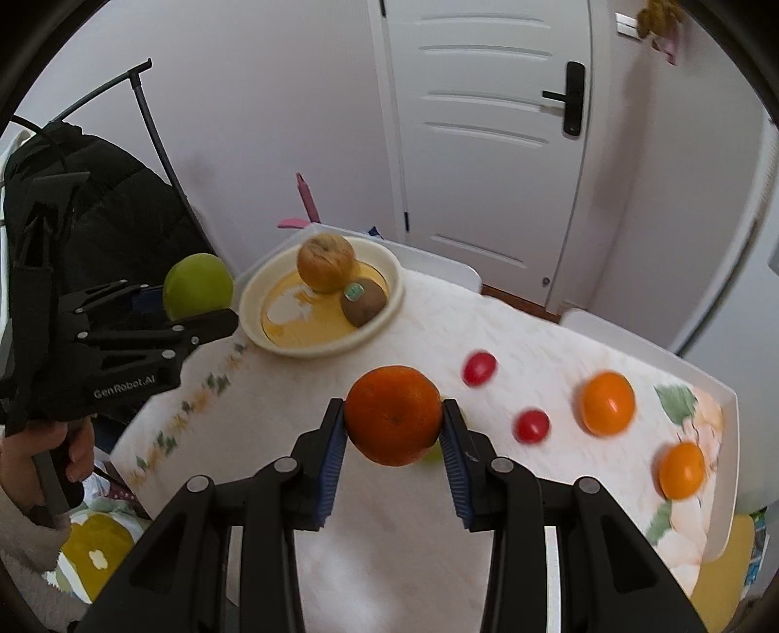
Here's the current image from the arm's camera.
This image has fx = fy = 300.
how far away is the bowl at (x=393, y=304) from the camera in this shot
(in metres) Around 0.305 m.
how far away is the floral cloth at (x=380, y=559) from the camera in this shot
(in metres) Around 0.178 m.
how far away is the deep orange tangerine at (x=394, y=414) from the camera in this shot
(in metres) Around 0.101 m.
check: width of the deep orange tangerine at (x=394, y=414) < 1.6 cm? No.
